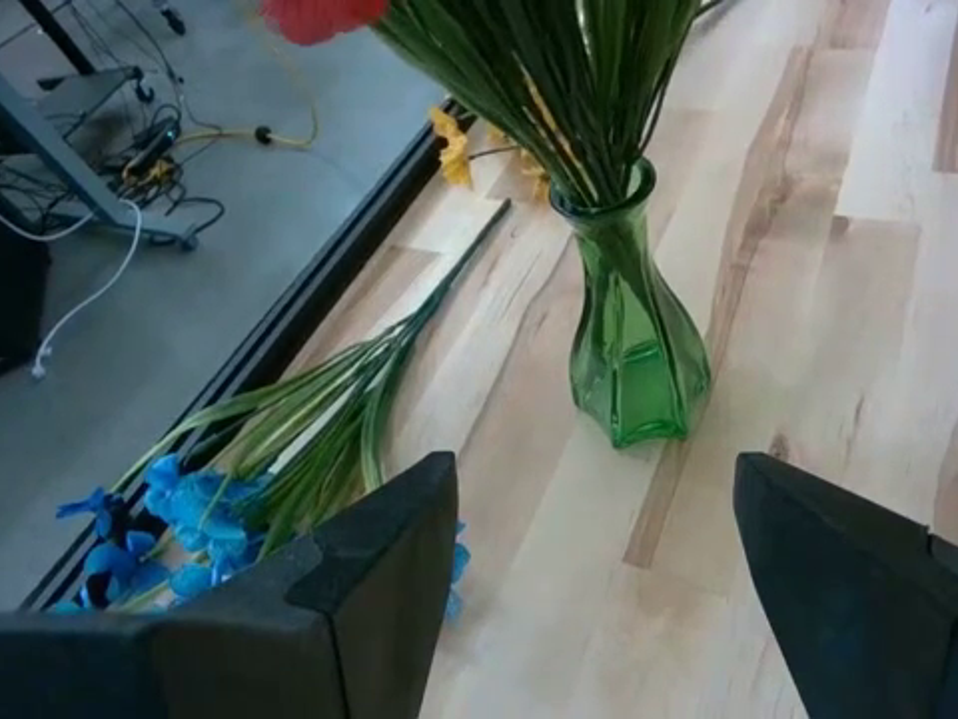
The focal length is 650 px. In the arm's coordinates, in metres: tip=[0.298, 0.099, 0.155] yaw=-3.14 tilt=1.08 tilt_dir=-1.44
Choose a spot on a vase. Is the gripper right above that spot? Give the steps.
Vase: at (639, 356)
Spot straight below the gripper: (674, 711)
Offset right in the image ≈ 0.005 m (measured in the arm's xy plane; from this camera angle, the point appears left of the landing spot)
Offset up in the image ≈ 0.119 m
Image right, in the arm's axes = (cos(yaw), sin(yaw)) = (cos(-3.14), sin(-3.14)) = (-1.000, -0.002)
Image up, in the arm's axes = (-sin(yaw), cos(yaw)) = (0.002, -1.000)
Move = offset right · image right + offset up · image up = 0.005 · (-1.000, -0.002) + 0.119 · (0.002, -1.000) = (-0.005, -0.119) m
Goal = tip + move = (0.298, 0.099) + (-0.005, -0.119) = (0.293, -0.020) m
Distance to move = √((-0.005)² + (-0.119)²) = 0.119 m
Lined up (within 0.02 m)? 0.119 ≥ 0.02, so no
